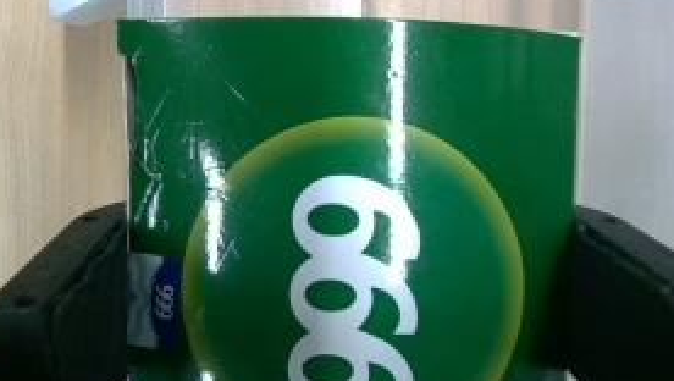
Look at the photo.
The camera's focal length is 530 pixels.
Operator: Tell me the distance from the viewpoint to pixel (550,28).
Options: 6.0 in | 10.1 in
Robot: 10.1 in
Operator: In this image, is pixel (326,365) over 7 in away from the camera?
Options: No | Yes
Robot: No
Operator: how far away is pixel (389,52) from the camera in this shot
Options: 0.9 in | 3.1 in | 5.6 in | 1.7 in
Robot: 3.1 in
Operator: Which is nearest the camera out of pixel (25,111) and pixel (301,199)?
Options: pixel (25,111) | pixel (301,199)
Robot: pixel (301,199)
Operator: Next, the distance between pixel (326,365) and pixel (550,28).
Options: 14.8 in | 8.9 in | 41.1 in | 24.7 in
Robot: 8.9 in
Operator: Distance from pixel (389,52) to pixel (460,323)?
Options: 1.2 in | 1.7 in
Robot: 1.7 in
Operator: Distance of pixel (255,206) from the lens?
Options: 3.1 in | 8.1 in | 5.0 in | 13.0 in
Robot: 3.1 in
